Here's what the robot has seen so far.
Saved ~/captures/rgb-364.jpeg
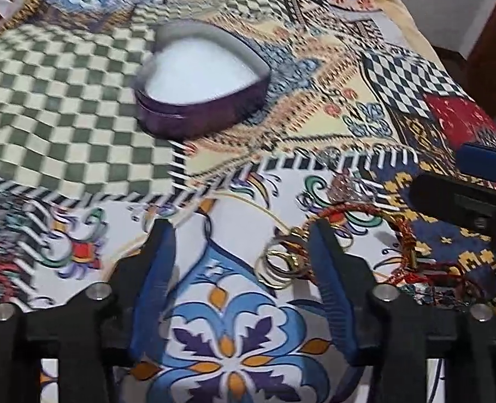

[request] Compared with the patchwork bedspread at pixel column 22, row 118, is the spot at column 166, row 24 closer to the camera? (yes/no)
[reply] no
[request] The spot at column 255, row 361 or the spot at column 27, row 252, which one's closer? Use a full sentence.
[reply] Depth-wise, of the spot at column 27, row 252 and the spot at column 255, row 361, the nearer is the spot at column 255, row 361.
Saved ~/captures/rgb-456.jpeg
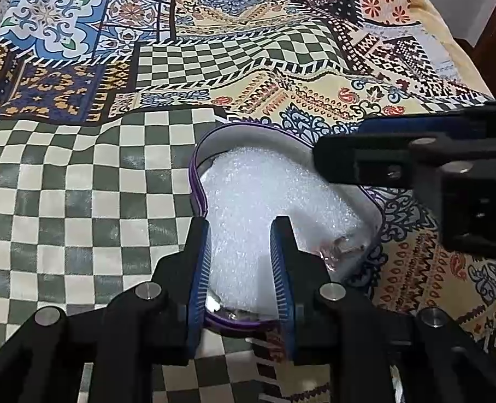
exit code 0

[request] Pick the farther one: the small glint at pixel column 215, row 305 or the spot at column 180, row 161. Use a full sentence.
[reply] Of the small glint at pixel column 215, row 305 and the spot at column 180, row 161, the one sitting further away is the spot at column 180, row 161.
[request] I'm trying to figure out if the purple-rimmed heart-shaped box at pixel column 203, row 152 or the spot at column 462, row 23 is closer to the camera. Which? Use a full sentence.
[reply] Of the purple-rimmed heart-shaped box at pixel column 203, row 152 and the spot at column 462, row 23, the shallower in depth is the purple-rimmed heart-shaped box at pixel column 203, row 152.
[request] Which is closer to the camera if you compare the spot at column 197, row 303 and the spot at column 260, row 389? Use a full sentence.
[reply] Of the spot at column 197, row 303 and the spot at column 260, row 389, the camera is closer to the spot at column 197, row 303.
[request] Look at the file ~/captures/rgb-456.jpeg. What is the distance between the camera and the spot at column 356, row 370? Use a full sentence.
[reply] From the look of it, the spot at column 356, row 370 is 2.3 inches from the camera.
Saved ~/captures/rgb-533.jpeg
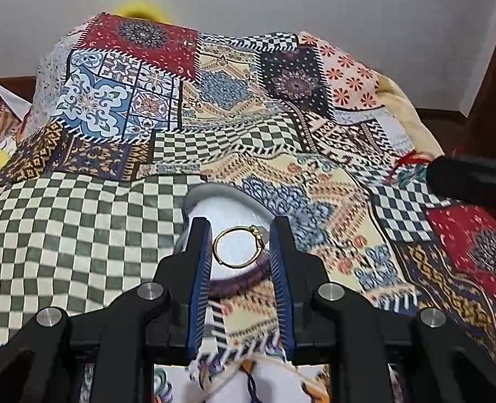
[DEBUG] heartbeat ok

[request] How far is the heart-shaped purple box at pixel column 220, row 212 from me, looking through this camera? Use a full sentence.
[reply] Relative to the camera, the heart-shaped purple box at pixel column 220, row 212 sits at a depth of 12.0 inches.
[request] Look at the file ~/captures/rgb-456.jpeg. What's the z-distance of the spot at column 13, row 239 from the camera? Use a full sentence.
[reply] The spot at column 13, row 239 lies at roughly 5.5 inches from the camera.
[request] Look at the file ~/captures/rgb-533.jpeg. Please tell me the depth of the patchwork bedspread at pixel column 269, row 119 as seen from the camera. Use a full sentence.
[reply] The camera depth at the patchwork bedspread at pixel column 269, row 119 is 18.5 inches.
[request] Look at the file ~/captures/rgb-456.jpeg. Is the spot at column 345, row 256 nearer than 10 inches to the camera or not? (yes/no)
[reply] yes
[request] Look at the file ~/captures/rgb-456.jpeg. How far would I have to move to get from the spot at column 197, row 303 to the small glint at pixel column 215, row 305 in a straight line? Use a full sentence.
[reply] The small glint at pixel column 215, row 305 lies at a distance from the spot at column 197, row 303 of about 2.4 inches.
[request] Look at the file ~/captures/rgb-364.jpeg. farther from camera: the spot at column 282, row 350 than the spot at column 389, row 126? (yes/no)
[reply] no
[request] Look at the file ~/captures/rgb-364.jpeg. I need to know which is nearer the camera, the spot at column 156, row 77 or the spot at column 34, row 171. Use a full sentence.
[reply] For the spot at column 156, row 77 versus the spot at column 34, row 171, closer to the camera is the spot at column 34, row 171.
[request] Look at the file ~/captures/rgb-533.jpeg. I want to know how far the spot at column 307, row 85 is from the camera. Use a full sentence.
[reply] The spot at column 307, row 85 is at a depth of 26.6 inches.
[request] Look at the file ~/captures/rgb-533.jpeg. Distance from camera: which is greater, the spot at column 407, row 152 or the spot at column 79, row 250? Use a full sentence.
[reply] As for the spot at column 407, row 152 and the spot at column 79, row 250, the farther away is the spot at column 407, row 152.
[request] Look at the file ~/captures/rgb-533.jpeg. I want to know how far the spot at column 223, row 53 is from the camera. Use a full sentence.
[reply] The distance from the camera to the spot at column 223, row 53 is 26.7 inches.
